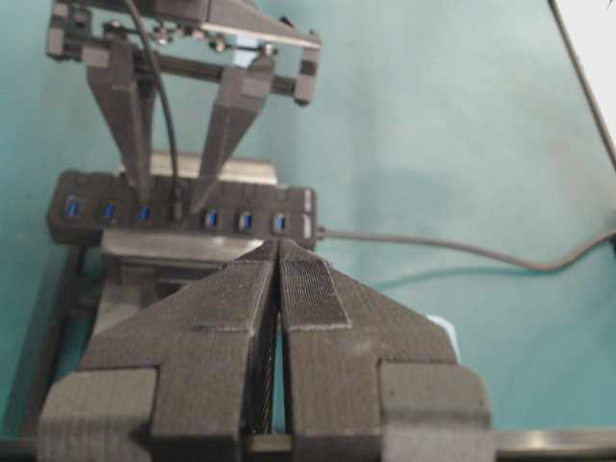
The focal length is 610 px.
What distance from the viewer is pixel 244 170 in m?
0.382

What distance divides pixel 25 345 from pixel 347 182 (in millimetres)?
242

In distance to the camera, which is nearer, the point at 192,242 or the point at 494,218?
the point at 192,242

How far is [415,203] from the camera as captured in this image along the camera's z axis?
1.480 feet

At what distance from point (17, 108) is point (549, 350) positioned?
412 mm

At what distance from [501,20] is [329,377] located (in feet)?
1.985

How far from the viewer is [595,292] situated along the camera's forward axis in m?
0.425

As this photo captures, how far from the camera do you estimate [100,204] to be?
356 millimetres

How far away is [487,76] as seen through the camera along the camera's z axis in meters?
0.549

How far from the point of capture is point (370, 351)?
0.264ft

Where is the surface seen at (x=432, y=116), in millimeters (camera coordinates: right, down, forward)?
(113, -92, 508)

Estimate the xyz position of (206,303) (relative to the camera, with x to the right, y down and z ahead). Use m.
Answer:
(-0.015, 0.012, 0.100)

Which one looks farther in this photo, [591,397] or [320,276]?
[591,397]

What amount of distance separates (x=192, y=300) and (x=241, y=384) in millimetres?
28

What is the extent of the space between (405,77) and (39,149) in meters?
0.304

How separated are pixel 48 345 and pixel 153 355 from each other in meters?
0.299

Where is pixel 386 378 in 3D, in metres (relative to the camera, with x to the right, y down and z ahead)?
(0.011, 0.019, 0.076)

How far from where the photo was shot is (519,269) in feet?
1.406

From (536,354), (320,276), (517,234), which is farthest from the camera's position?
(517,234)

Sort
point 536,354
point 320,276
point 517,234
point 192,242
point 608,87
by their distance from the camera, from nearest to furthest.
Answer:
1. point 320,276
2. point 192,242
3. point 536,354
4. point 517,234
5. point 608,87

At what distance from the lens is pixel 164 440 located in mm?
71

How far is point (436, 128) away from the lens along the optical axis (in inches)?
19.72

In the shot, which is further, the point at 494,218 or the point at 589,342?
the point at 494,218
